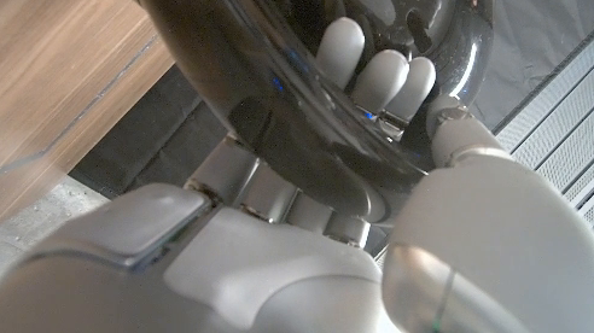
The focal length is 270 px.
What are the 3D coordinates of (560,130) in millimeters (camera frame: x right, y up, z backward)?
(1556, 194, -1392)

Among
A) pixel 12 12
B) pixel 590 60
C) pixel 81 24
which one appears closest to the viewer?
pixel 12 12

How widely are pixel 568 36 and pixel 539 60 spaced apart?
0.134m

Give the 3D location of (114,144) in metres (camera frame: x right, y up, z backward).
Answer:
(-0.449, 0.052, -0.734)

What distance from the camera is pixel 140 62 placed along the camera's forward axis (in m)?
0.473

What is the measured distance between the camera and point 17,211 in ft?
2.005

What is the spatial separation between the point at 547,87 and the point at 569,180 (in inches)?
30.64

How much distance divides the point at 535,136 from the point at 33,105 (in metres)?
2.031

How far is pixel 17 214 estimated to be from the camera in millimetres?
626

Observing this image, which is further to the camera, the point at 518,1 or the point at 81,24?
the point at 518,1

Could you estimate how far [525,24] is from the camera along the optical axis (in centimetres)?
80.2

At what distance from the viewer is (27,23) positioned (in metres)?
0.212

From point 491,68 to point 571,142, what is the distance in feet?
3.507

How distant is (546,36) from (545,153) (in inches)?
34.68

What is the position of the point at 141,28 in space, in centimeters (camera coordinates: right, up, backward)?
(-19.5, 16.4, -37.1)

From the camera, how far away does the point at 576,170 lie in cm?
129.7

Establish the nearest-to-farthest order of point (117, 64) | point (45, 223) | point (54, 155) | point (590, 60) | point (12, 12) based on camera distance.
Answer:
point (12, 12), point (117, 64), point (54, 155), point (45, 223), point (590, 60)

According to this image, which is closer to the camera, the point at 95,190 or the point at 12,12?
the point at 12,12

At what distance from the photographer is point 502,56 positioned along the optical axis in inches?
32.39

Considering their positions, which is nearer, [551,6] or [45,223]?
[45,223]

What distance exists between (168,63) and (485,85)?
95.6cm

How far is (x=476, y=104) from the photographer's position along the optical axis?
864 millimetres

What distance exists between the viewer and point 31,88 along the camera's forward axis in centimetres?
28.6
